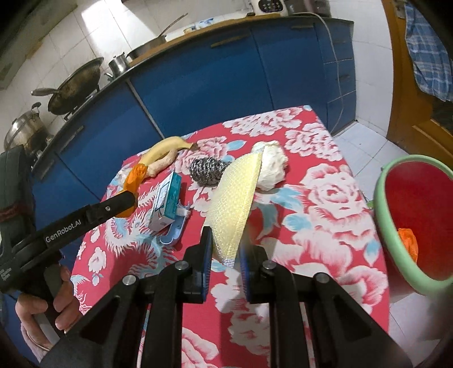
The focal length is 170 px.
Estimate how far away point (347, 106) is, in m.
0.86
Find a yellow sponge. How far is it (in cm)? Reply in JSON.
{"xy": [235, 195], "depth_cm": 12.8}
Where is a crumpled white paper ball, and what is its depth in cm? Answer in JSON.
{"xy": [272, 167], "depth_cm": 20.4}
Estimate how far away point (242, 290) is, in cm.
15.7
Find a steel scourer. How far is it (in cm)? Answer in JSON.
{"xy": [207, 170], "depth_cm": 25.1}
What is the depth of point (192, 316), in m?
0.15
